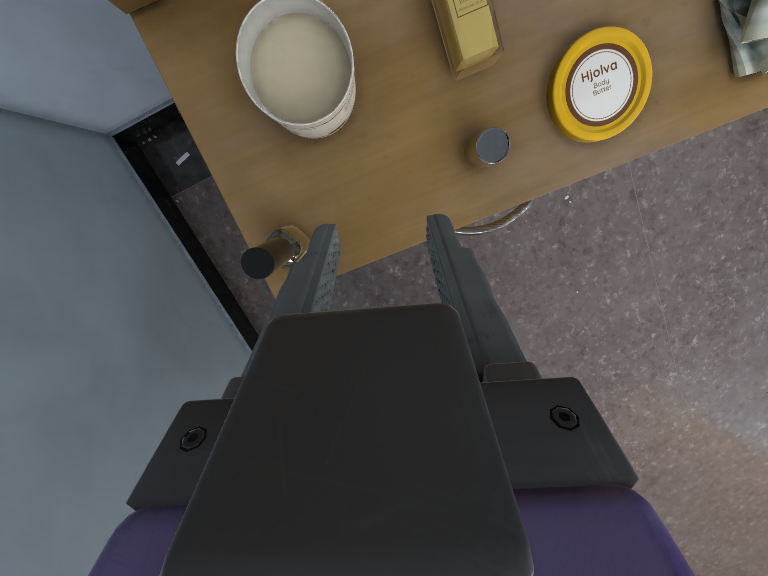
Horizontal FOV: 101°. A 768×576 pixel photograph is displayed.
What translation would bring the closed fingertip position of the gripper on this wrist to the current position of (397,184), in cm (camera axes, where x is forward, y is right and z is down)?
(7.5, 1.1, -5.0)

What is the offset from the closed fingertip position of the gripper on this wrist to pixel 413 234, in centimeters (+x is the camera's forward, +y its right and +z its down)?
(8.5, 2.4, -1.4)

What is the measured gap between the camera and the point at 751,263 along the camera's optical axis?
1.084 m

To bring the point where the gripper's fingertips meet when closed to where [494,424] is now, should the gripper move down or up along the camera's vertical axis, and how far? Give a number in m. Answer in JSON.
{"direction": "down", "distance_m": 0.052}

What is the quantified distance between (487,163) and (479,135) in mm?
18

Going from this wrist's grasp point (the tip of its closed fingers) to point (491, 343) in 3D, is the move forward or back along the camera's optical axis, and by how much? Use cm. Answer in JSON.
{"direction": "back", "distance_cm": 8.1}

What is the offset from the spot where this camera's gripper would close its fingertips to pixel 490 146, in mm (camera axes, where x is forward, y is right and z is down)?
(43, 71, -65)

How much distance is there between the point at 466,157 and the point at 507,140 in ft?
0.104

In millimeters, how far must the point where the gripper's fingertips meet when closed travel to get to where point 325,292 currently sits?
54

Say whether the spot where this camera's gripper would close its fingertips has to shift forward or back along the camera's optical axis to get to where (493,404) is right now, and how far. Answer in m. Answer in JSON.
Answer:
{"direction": "back", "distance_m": 0.107}

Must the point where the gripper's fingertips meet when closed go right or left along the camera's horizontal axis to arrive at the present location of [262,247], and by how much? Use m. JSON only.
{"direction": "left", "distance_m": 0.065}

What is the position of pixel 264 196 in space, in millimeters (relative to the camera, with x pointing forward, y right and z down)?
(240, -90, -69)

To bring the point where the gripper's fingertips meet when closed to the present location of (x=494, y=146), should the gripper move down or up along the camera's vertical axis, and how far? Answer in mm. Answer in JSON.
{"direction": "up", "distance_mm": 65}

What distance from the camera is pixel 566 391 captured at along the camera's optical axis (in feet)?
0.198

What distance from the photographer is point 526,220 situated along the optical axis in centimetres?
101.3

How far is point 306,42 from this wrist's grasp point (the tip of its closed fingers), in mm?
125

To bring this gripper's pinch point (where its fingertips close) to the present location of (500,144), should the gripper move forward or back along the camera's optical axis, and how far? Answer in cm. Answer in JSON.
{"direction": "forward", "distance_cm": 4.3}

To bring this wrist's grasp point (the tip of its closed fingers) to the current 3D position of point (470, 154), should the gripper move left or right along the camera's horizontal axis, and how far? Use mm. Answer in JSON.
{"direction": "right", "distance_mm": 61}

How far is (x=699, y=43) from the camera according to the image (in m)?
0.224

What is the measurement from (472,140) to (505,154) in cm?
2.5
